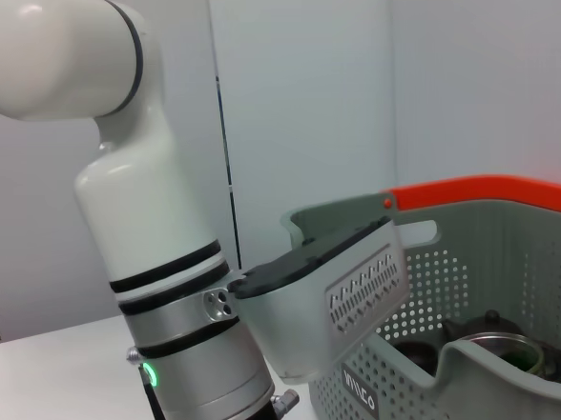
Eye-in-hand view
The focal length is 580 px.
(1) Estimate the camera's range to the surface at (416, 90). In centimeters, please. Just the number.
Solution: 83.9
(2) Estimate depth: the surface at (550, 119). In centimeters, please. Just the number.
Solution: 60.2
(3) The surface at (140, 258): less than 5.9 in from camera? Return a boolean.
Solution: false
